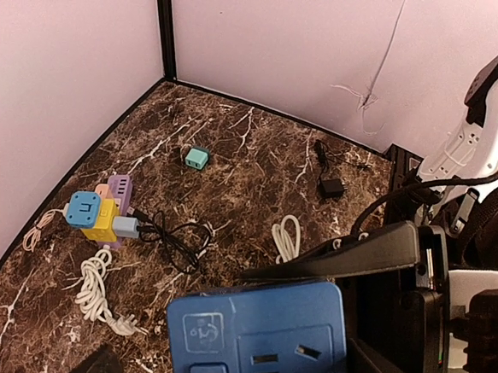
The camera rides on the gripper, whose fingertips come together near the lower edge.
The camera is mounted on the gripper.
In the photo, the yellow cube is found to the left of the gripper.
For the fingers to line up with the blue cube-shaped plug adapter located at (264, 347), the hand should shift 10 mm to the right.
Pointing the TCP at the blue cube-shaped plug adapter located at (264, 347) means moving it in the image up.
